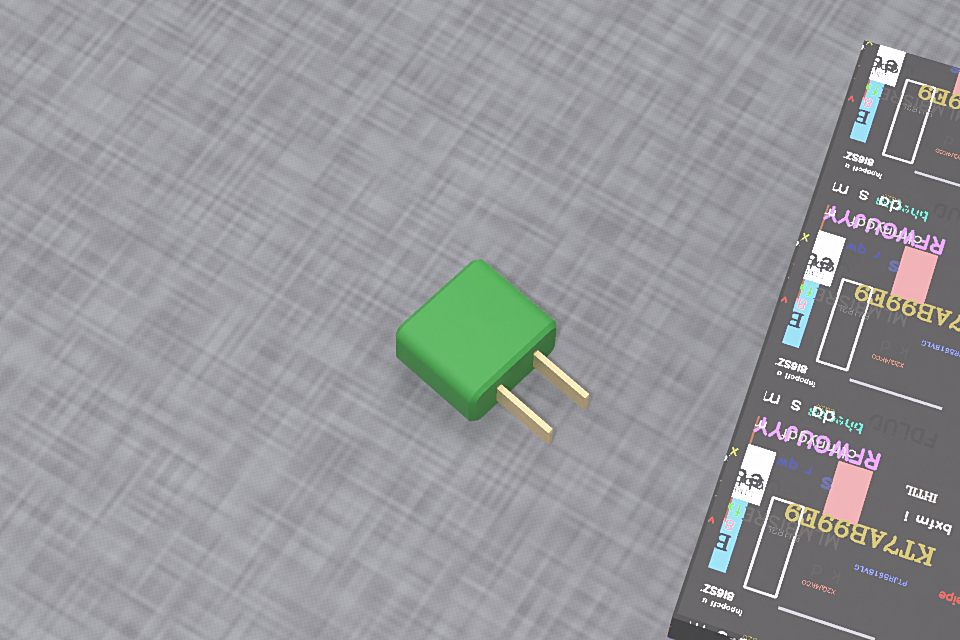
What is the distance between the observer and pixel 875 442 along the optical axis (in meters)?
0.533

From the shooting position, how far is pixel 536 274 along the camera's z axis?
0.619 m

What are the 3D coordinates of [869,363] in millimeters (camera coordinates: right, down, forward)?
(84, 9, 542)

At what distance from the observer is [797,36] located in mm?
654

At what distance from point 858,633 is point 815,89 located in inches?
7.19

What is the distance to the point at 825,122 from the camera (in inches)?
25.26

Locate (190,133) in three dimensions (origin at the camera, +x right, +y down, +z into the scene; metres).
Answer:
(-0.074, -0.047, 0.636)

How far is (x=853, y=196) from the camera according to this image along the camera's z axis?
0.561 meters

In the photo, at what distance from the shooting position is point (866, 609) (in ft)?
1.690

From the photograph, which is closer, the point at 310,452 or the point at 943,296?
the point at 943,296

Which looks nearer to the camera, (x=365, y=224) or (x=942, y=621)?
(x=942, y=621)

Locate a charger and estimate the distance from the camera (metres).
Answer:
(483,346), 0.592 metres

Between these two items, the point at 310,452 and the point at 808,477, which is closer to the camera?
the point at 808,477

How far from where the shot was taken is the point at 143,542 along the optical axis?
58.4 centimetres

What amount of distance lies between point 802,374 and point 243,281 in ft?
0.494

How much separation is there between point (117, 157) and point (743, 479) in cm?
19.6

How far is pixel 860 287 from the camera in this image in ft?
1.806

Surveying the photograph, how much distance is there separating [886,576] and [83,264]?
218 mm
